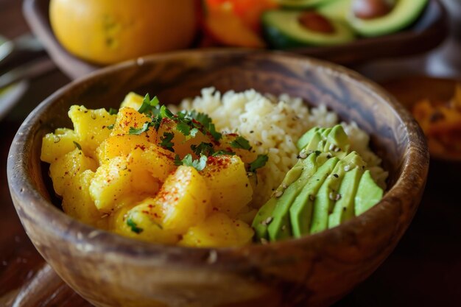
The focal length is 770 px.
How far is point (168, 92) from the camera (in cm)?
43.3
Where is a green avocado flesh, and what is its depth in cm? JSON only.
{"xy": [318, 188], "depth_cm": 32.6}
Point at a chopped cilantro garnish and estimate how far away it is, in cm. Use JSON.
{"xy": [193, 162], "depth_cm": 32.5}
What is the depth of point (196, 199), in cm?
30.2
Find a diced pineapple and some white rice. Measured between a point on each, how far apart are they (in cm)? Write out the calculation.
Diced pineapple: at (218, 233), depth ~ 30.5 cm
White rice: at (275, 130), depth ~ 38.0 cm
Difference in the image plane ~ 5.1 cm
Depth difference = 38.0 - 30.5 = 7.5 cm
Total distance = sqrt(difference in the image plane**2 + depth difference**2) = sqrt(5.1**2 + 7.5**2) = 9.1 cm
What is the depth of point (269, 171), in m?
0.36
